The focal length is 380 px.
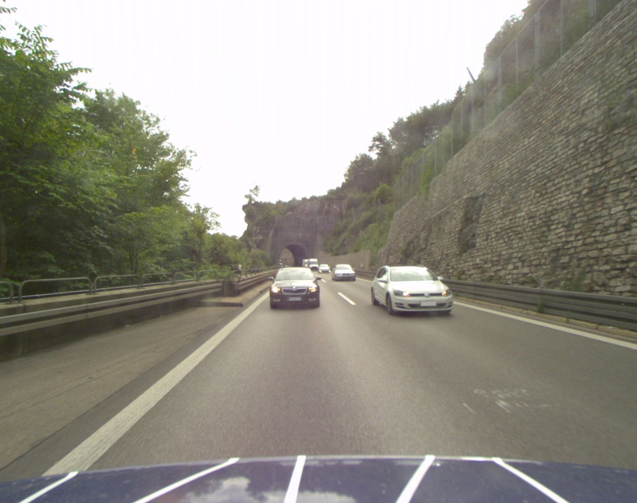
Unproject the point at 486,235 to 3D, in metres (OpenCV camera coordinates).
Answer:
(6.67, -0.62, 15.65)

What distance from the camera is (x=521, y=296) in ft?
37.7

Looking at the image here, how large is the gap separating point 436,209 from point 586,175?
1425 centimetres

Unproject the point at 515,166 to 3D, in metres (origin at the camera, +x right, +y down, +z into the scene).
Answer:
(7.98, -3.44, 16.11)

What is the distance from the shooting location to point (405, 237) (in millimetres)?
28117

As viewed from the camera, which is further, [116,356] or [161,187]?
[161,187]

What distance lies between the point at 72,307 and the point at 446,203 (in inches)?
810

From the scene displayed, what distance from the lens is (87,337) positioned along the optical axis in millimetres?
8100

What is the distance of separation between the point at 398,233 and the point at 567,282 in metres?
24.2

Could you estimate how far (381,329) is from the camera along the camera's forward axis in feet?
30.5

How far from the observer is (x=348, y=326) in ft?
32.6

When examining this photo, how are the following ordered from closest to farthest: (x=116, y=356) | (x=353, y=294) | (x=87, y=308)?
1. (x=116, y=356)
2. (x=87, y=308)
3. (x=353, y=294)

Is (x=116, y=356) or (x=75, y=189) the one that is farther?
(x=75, y=189)

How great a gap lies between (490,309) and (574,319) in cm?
379

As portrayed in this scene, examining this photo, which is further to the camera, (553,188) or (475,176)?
(475,176)

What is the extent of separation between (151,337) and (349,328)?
481cm

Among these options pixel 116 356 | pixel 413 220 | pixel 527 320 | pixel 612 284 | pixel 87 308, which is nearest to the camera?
pixel 116 356

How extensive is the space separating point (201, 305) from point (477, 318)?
30.4ft

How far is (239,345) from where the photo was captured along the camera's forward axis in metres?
7.89

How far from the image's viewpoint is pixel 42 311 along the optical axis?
6925mm

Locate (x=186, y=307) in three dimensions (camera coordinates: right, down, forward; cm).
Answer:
(-464, 195, 1297)

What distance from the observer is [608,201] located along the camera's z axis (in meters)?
9.72

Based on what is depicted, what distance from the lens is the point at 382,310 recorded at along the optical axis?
41.8 feet
